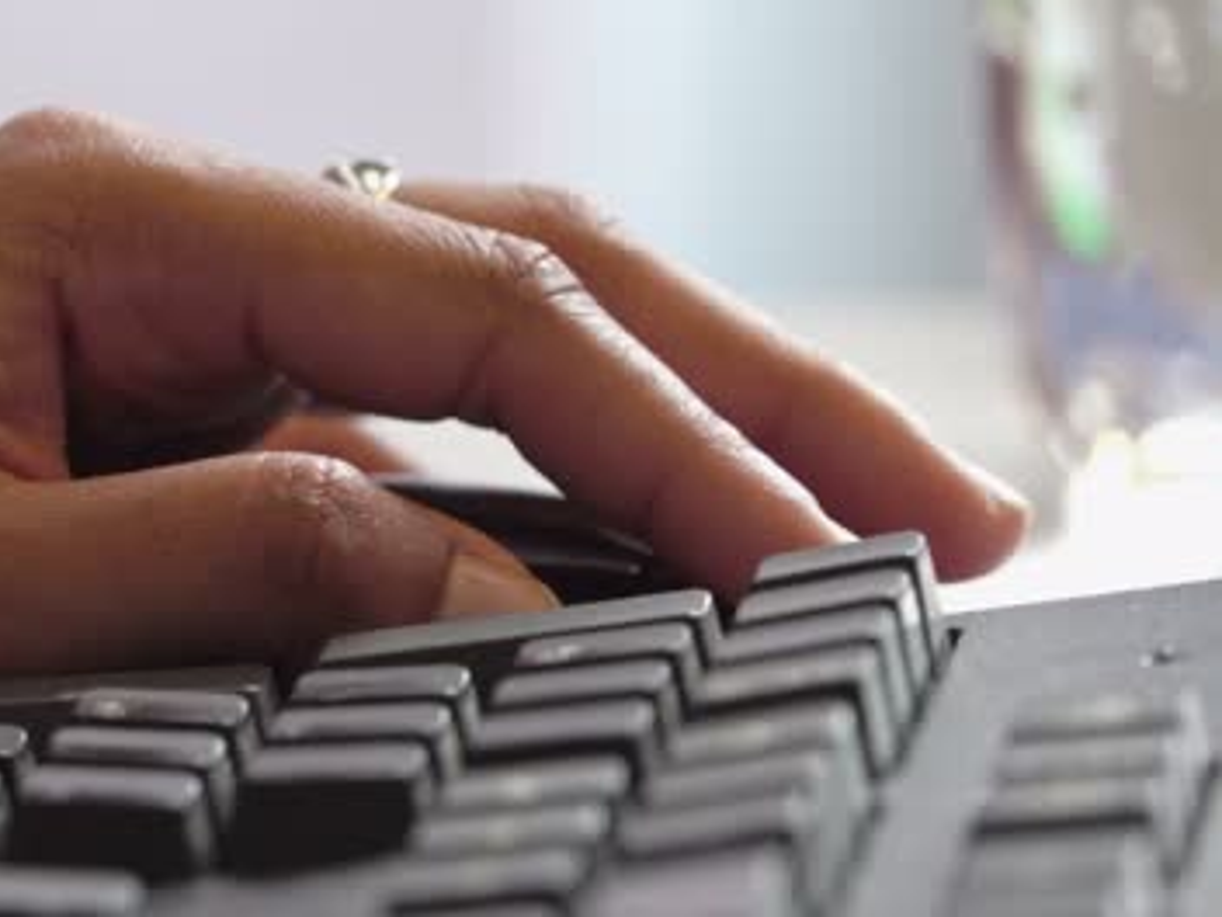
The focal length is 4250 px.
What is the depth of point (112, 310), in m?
0.481
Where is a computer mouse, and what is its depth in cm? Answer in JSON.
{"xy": [546, 536], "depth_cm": 47.1}
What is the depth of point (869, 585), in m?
0.382
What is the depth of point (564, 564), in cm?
46.1
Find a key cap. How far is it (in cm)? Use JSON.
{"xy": [515, 630], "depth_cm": 39.9}
